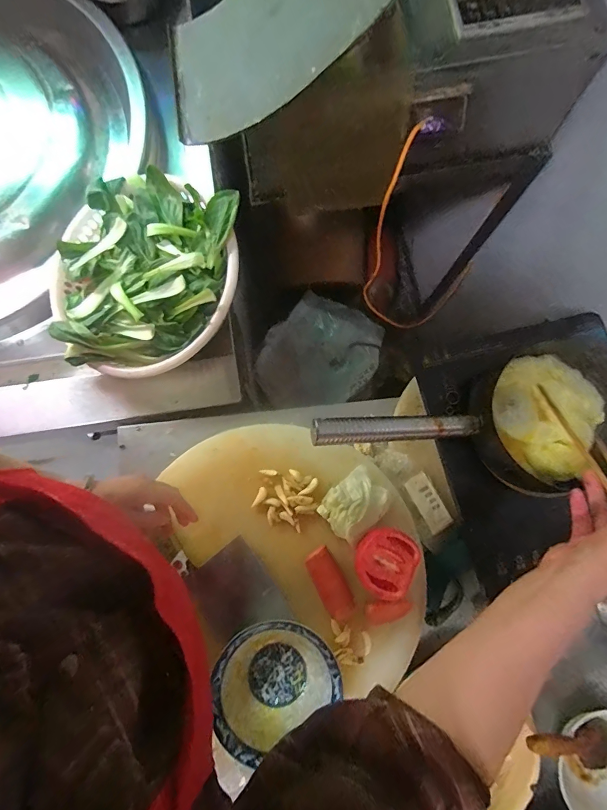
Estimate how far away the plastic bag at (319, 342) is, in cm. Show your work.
Edges: (256, 361), (379, 360)
True size ≈ 34.7 cm
Size in pixels = √((379 - 256)² + (361 - 360)²) = 123 px
Focal length ≈ 380 px
Distance from the camera = focal length × true size / size in pixels = 380 × 34.7 / 123 = 107.2 cm
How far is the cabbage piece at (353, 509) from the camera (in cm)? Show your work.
Edges: (334, 534), (386, 488)
True size ≈ 9.2 cm
Size in pixels = √((386 - 334)² + (534 - 488)²) = 69 px
Distance from the camera = focal length × true size / size in pixels = 380 × 9.2 / 69 = 50.7 cm
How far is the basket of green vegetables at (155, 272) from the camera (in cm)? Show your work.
Edges: (148, 166), (148, 376)
True size ≈ 32.6 cm
Size in pixels = 376 - 166 = 210 px
Distance from the camera = focal length × true size / size in pixels = 380 × 32.6 / 210 = 59.0 cm
